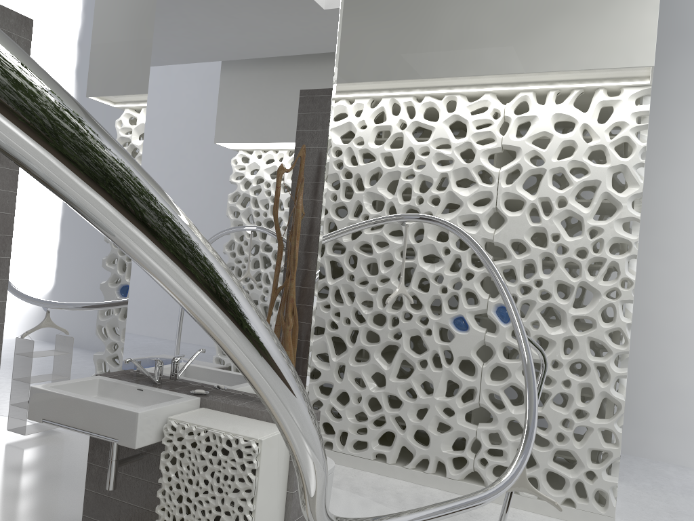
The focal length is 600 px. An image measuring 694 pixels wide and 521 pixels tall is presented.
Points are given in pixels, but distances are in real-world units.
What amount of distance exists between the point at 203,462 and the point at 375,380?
3.26 meters

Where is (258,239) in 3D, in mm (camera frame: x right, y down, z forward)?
(-417, -101, 2837)

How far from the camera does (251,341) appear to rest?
2.12 feet

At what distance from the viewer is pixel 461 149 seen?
4.78 metres

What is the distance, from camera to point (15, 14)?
3.59 metres

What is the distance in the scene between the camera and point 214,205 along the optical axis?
296cm

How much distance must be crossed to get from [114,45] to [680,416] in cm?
666

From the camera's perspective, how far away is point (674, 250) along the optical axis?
20.0 ft

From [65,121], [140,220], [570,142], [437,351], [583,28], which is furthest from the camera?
[437,351]

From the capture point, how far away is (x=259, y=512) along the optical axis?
7.81 ft

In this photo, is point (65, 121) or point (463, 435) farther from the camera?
point (463, 435)

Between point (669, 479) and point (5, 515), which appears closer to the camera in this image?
point (5, 515)

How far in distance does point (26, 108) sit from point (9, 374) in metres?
8.05

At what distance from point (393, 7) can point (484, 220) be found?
1783 millimetres

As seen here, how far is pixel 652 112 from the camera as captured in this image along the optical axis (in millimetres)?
6229

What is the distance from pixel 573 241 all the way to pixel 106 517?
11.3 feet

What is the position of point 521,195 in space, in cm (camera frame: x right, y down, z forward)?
(132, -49, 453)

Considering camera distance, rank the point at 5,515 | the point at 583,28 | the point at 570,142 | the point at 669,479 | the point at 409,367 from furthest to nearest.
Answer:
the point at 669,479 > the point at 409,367 > the point at 570,142 > the point at 583,28 > the point at 5,515

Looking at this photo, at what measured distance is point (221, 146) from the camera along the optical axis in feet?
9.70

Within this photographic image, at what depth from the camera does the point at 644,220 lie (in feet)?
20.4

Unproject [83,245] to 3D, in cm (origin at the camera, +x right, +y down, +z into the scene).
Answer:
(-422, -23, 961)

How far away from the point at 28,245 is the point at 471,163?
27.5 feet

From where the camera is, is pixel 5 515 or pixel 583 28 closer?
pixel 5 515
